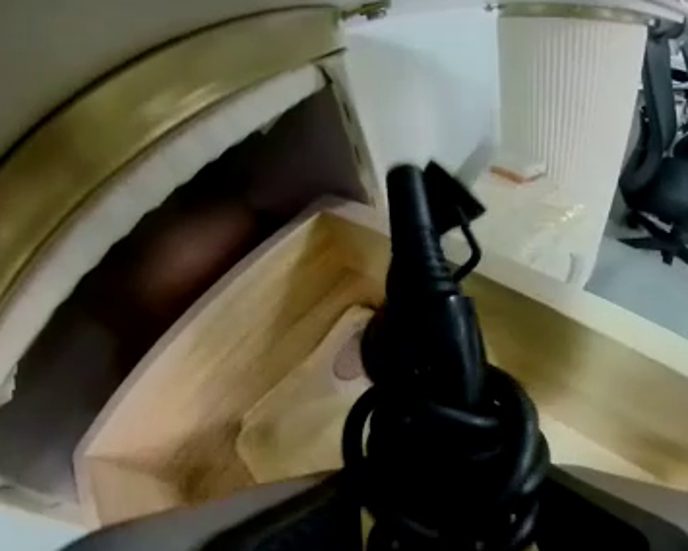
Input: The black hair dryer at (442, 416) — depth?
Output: 0.076 metres
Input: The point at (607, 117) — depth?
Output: 0.392 metres
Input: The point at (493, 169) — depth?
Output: 0.553 metres
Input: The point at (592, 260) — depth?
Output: 0.618 metres
